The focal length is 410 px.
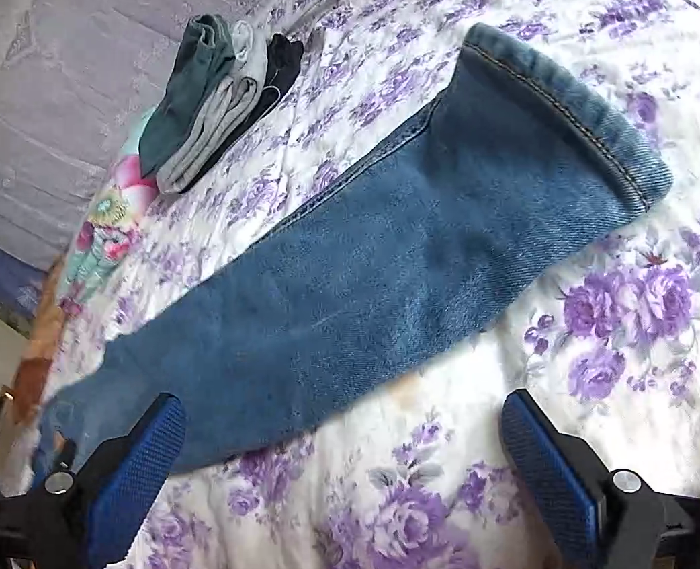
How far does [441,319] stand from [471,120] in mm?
79

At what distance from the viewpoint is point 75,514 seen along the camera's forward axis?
0.057m

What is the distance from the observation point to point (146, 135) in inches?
23.54

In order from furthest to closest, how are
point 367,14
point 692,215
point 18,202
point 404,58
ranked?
point 18,202 > point 367,14 > point 404,58 > point 692,215

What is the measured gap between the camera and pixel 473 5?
0.272 meters

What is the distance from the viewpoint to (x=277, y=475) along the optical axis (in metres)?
0.170

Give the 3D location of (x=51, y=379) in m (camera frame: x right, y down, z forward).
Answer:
(-0.671, 0.215, 0.742)

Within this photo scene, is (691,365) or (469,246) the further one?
(469,246)

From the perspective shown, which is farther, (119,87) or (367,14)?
(119,87)

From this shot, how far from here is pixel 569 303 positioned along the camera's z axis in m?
0.113

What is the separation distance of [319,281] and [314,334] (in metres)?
0.026

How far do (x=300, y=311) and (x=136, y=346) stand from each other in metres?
0.207

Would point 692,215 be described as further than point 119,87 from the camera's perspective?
No

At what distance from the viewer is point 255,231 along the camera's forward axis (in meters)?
0.320

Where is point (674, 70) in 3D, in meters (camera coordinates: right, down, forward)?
(0.132, -0.086, 0.113)

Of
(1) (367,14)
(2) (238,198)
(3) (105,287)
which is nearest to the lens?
(2) (238,198)

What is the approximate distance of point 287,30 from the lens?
2.064ft

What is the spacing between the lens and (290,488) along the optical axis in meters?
0.161

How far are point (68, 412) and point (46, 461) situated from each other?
0.248 feet

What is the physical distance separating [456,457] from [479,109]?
0.126m

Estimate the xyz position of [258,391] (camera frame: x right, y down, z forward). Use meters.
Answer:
(-0.043, 0.050, 0.188)

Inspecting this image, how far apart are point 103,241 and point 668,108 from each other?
83.0 cm

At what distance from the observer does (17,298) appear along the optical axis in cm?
142.8
